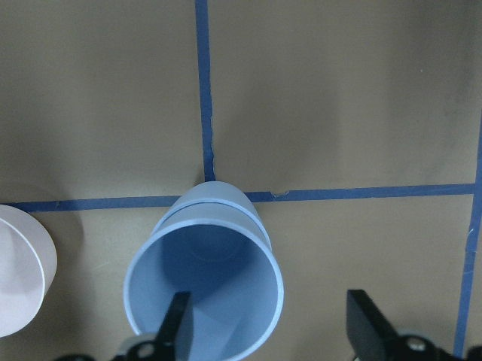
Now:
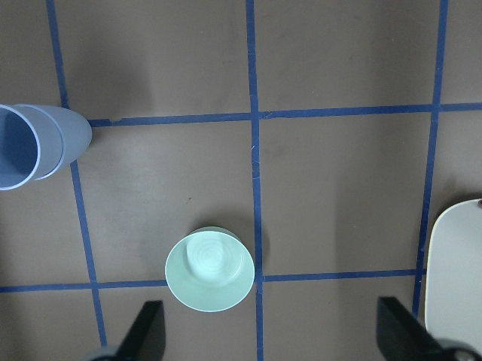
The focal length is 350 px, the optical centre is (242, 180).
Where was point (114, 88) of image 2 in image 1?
[283, 148]
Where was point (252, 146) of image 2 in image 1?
[470, 229]
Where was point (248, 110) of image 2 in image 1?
[472, 181]
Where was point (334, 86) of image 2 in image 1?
out of view
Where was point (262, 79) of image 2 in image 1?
out of view
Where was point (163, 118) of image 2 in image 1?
[349, 191]
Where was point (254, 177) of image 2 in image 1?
[466, 271]
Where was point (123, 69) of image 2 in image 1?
[299, 122]
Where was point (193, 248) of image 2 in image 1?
out of view
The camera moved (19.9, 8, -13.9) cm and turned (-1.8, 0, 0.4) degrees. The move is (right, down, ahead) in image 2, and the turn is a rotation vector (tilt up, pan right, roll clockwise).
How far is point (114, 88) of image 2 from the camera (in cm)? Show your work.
Same point in image 1: (283, 148)
Lens distortion: small
Corrected for the turn = (283, 148) rotated by (1.8, 0, -0.4) degrees = (283, 137)
Parallax in x = 283 - 114 = 169 px
Pixels from centre = 283 - 242 = 41 px
Depth = (focal length * move right - pixels from centre * move ahead) / parallax = (350 * 19.9 - 41 * (-13.9)) / 169 = (6965 - (-569.9)) / 169 = 7534.9 / 169 = 44.6 cm
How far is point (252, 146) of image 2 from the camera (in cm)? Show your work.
Same point in image 1: (470, 229)
Lens distortion: small
Corrected for the turn = (470, 229) rotated by (1.8, 0, -0.4) degrees = (469, 216)
Parallax in x = 469 - 252 = 217 px
Pixels from centre = 469 - 242 = 227 px
Depth = (focal length * move right - pixels from centre * move ahead) / parallax = (350 * 19.9 - 227 * (-13.9)) / 217 = (6965 - (-3155.3)) / 217 = 10120.3 / 217 = 46.6 cm
